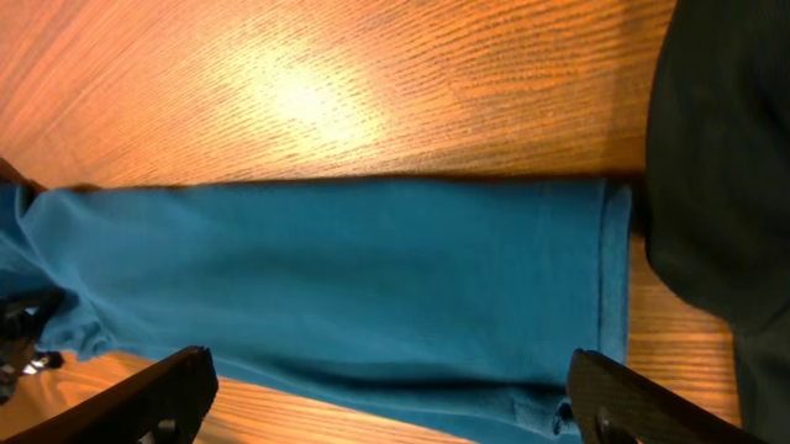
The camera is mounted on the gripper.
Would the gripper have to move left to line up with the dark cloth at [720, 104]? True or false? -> False.
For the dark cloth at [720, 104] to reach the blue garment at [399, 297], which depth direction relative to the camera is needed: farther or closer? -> Farther.
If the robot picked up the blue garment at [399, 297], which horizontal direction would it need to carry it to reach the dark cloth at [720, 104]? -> Right.
